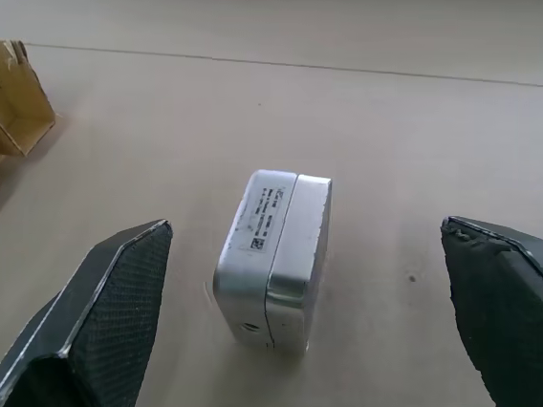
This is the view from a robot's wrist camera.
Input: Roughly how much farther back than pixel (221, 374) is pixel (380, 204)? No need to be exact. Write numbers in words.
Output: Four centimetres
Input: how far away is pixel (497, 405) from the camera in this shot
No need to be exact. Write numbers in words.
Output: Seven centimetres
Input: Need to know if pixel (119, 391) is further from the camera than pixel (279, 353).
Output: No
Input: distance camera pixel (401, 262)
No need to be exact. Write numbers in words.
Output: Thirteen centimetres
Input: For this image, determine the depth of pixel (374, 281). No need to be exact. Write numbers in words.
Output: Thirteen centimetres
